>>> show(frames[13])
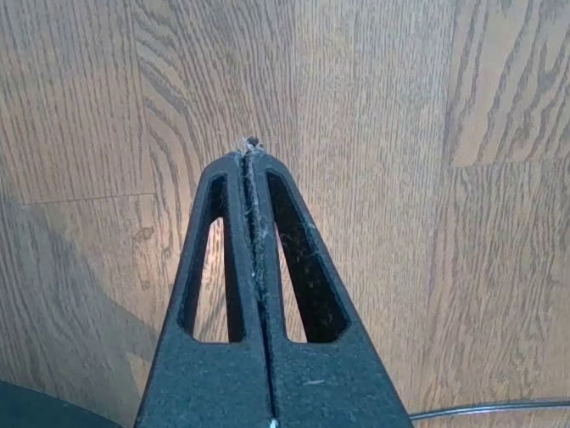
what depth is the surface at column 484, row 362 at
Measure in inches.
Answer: ~22.8 inches
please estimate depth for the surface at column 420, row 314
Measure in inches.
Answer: ~21.4 inches
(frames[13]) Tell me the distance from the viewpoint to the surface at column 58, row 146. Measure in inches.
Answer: ~17.0 inches
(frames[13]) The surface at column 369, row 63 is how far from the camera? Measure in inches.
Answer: ~17.2 inches
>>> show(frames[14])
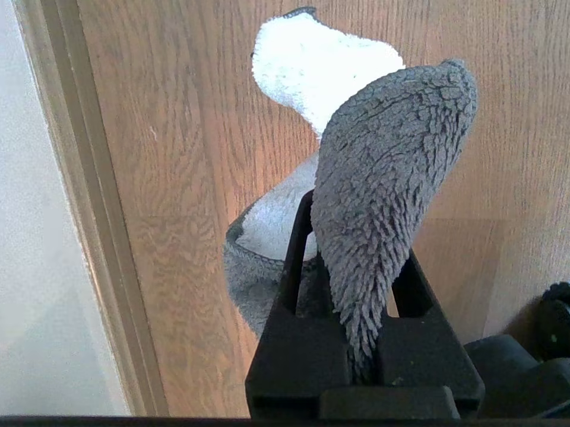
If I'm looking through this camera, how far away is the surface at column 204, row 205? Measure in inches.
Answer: ~19.5 inches
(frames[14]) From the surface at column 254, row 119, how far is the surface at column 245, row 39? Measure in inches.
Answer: ~3.3 inches
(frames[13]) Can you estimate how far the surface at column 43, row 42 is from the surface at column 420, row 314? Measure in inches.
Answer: ~16.3 inches
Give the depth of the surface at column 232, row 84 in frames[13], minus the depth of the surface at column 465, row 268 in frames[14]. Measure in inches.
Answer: -3.0 inches
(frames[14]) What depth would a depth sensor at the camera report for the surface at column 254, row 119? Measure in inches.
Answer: ~17.7 inches
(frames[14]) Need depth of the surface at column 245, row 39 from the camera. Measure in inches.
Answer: ~16.4 inches
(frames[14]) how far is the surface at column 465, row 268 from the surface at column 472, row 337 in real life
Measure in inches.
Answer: ~4.6 inches
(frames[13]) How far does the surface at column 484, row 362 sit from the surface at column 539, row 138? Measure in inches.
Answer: ~9.0 inches
